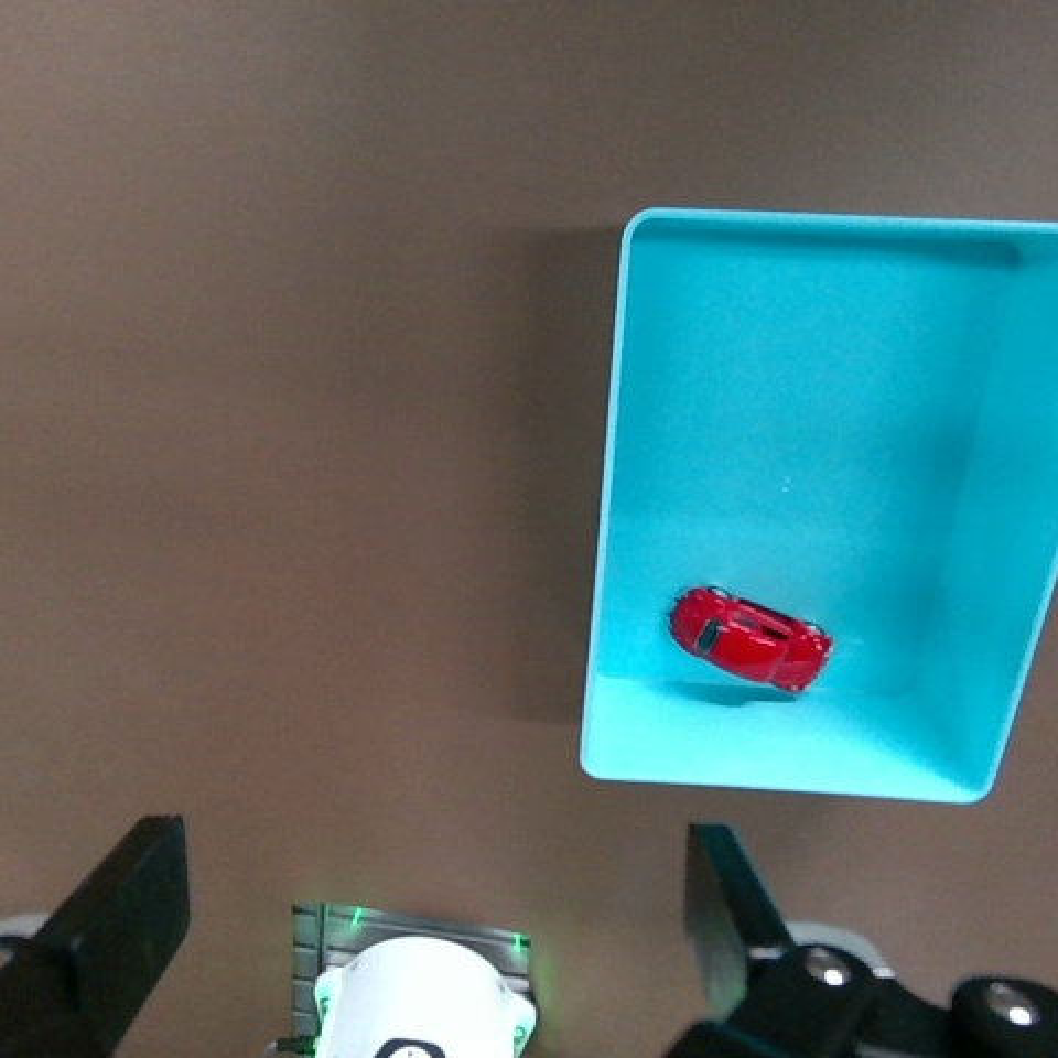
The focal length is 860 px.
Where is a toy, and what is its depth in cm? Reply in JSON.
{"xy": [750, 640], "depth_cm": 50.3}
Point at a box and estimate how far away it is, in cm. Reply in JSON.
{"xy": [823, 397], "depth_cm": 48.6}
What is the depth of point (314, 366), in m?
0.487
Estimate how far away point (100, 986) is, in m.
0.118
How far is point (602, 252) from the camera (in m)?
0.459
